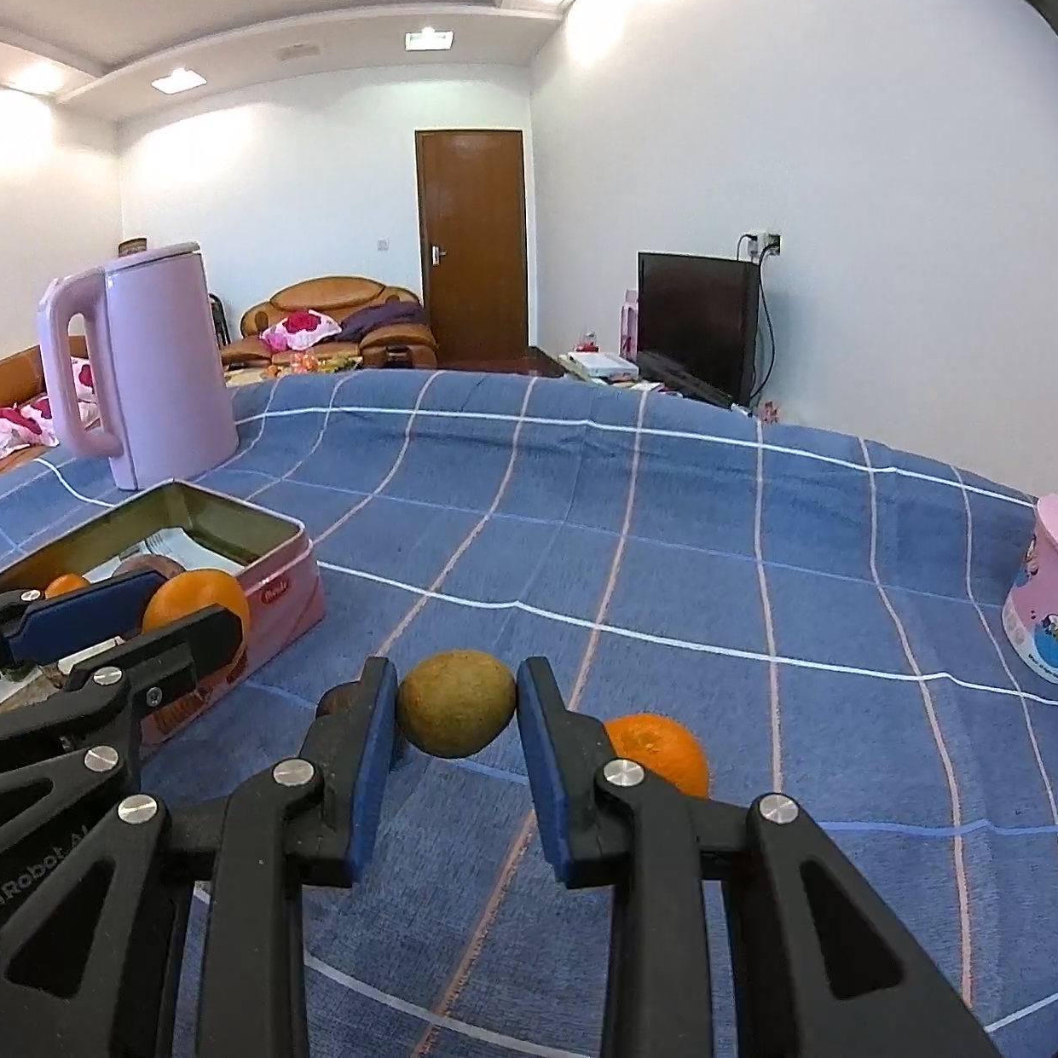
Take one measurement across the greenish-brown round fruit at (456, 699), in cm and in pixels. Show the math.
Physical span: about 2.5 cm
Endpoints: (456, 650), (456, 757)
Span in pixels = 757 - 650 = 107 px
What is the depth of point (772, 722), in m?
0.179
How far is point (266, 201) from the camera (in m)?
3.417
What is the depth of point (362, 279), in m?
3.664
